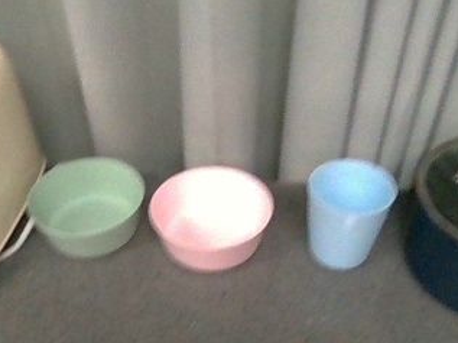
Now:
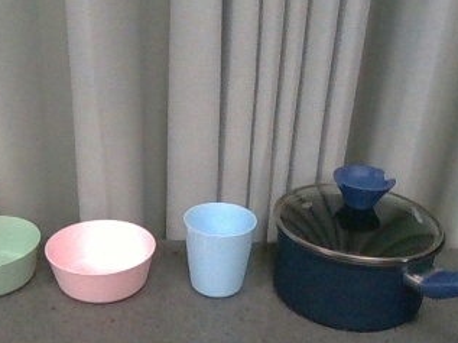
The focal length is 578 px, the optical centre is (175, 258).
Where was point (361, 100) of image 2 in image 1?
out of view
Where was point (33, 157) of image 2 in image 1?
[134, 87]
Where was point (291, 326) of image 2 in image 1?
[423, 313]
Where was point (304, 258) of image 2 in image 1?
[450, 246]
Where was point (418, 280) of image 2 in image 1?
out of view
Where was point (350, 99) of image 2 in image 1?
out of view
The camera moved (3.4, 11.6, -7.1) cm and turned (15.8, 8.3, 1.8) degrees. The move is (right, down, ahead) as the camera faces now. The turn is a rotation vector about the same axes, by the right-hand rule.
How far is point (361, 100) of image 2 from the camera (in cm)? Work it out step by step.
In image 1: out of view, so can't triangulate
Depth by eye ≈ 64.0 cm
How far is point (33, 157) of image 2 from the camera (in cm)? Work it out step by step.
In image 1: (134, 87)
Lens distortion: small
Without the rotation = (134, 87) rotated by (-15.8, -8.3, -1.8) degrees = (49, 252)
Disparity in y = 252 - 157 = 95 px
Pixels from centre = 252 - 258 = -6 px
Depth = (focal length * move down - pixels from centre * move ahead) / disparity = (578 * 11.6 - (-6) * (-7.1)) / 95 = (6704.8 - 42.6) / 95 = 6662.2 / 95 = 70.1 cm
